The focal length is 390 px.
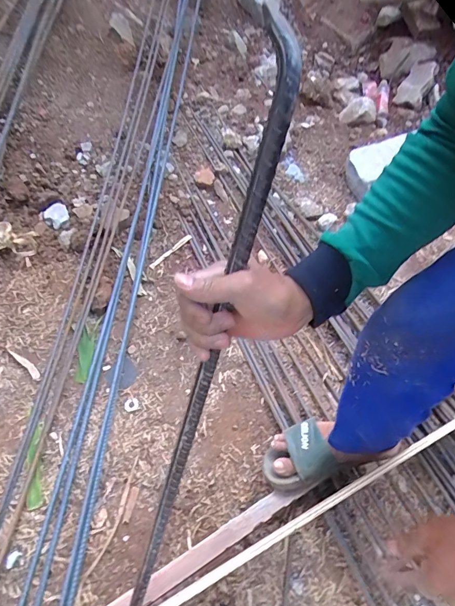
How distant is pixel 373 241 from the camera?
1.227ft

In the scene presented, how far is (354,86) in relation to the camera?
64.74 inches

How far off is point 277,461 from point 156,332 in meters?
0.46

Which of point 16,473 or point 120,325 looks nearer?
point 16,473

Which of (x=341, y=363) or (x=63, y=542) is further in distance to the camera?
(x=341, y=363)

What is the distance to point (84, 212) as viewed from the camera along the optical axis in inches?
48.39

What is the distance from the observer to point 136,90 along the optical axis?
1.38m

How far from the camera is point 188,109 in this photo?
4.877 feet

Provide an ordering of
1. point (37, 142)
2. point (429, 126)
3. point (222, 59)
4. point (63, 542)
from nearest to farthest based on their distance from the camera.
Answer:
point (429, 126)
point (63, 542)
point (37, 142)
point (222, 59)

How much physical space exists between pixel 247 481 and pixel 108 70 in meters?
1.45

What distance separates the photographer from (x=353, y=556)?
76.2cm

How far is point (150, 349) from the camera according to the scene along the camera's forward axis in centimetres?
101.6

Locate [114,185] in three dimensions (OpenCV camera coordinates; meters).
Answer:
(-0.366, -0.382, 1.277)

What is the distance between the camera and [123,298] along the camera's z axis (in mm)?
1106

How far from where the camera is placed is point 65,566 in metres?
0.76

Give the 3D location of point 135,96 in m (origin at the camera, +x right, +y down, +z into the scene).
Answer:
(-0.325, -0.727, 1.374)

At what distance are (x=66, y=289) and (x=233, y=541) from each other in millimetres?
781

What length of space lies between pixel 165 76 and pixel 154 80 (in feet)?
0.17

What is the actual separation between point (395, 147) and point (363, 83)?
458mm

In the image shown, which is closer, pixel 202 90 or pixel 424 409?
pixel 424 409

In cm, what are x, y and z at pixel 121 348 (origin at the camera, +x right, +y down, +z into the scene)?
(-26.6, 11.5, 99.3)

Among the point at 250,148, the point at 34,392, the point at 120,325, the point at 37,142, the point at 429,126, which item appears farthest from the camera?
the point at 250,148

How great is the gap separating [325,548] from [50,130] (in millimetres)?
1418
